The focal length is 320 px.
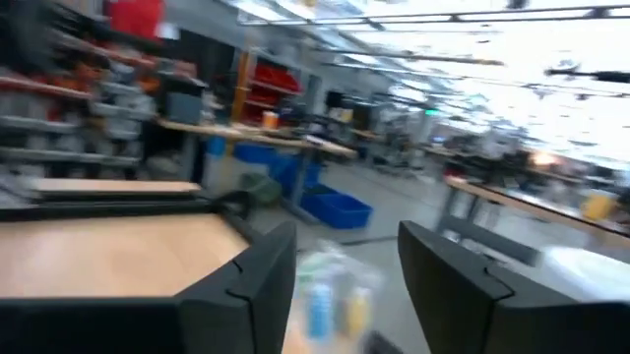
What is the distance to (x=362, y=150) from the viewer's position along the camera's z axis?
19.205 ft

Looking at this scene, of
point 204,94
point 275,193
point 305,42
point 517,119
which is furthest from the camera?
point 305,42

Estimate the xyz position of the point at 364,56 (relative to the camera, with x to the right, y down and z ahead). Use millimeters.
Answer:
(819, -2069, 5378)

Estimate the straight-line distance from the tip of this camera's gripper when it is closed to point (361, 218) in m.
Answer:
3.164

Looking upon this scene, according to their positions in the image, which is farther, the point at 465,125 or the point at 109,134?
the point at 465,125

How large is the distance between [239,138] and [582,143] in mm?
4271

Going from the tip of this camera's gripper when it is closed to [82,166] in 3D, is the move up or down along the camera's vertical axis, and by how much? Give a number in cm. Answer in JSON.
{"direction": "up", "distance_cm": 8.5}

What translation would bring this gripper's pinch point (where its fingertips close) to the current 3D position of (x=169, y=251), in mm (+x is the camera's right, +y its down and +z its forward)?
(-229, 90, 360)

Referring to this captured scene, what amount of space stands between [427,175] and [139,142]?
187.95 inches

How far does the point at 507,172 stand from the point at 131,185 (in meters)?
2.747

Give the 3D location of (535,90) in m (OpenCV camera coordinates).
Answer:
(3.115, -1.245, 4.474)

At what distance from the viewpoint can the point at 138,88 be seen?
1842 mm

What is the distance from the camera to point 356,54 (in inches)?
211.83

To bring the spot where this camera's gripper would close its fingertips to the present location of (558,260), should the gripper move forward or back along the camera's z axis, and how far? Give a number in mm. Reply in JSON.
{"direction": "forward", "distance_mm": 68}

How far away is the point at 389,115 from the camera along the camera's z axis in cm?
562.4

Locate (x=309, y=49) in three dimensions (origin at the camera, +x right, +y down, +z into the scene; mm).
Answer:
(-114, -2123, 5223)

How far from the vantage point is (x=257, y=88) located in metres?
4.670

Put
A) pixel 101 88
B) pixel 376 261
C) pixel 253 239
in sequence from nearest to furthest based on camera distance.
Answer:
1. pixel 253 239
2. pixel 101 88
3. pixel 376 261

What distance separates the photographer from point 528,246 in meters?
2.109

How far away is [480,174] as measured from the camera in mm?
2589

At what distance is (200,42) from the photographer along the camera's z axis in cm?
425.9

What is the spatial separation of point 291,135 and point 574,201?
2.202m

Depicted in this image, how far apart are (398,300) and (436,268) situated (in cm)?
223.8

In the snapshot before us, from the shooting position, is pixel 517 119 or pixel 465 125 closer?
pixel 517 119

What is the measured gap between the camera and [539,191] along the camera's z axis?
2.492 meters

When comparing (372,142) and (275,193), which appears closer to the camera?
(275,193)

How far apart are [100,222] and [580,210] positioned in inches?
100.36
